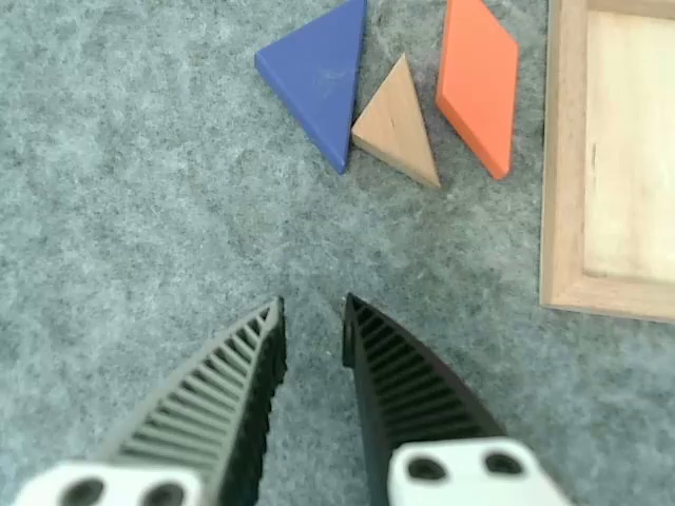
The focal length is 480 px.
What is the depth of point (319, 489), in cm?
13.9
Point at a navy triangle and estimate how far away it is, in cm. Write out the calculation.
Location: (317, 73)
Edges: (260, 75), (356, 87)
Size in the image = sqrt((356 - 260)^2 + (87 - 75)^2) = 97 px
Actual size ≈ 3.2 cm
Distance = focal length * actual size / size in the image = 480 * 3.2 / 97 = 15.8 cm
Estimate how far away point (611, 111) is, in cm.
16.6
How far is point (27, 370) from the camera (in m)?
0.144
